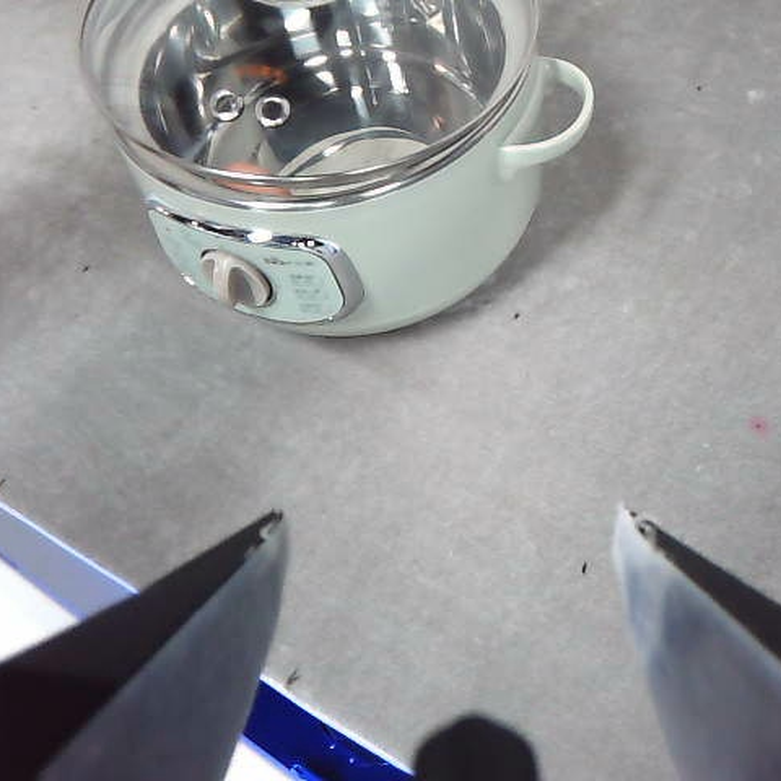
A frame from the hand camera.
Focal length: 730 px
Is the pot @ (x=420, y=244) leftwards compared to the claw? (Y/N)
Y
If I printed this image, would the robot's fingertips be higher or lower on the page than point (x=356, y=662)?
The robot's fingertips are higher in the image.
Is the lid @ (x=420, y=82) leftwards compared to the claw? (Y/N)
Y
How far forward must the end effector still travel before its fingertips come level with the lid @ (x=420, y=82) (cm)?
40.6 cm forward.
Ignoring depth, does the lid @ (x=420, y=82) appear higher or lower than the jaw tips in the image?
In the image, the lid @ (x=420, y=82) appears higher than the jaw tips.
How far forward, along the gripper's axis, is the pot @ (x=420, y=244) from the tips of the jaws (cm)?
27.1 cm along the approach axis.
